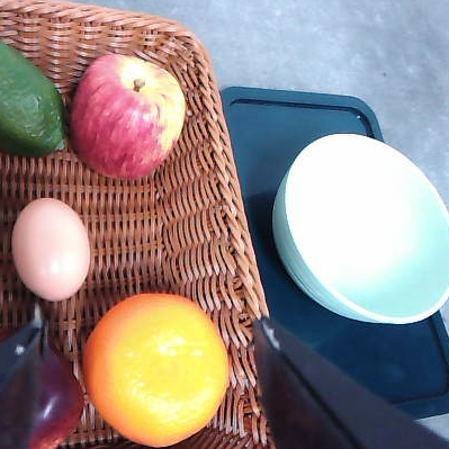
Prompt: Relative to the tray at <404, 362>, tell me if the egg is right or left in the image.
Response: Left

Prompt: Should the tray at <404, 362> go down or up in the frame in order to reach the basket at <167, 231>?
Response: Up

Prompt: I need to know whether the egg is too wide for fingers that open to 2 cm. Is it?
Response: Yes

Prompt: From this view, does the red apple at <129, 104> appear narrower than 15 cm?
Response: Yes

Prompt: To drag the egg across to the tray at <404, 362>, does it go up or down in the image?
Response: Down

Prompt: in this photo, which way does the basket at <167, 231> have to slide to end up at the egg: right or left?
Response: Left

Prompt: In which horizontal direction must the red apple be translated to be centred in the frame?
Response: Right

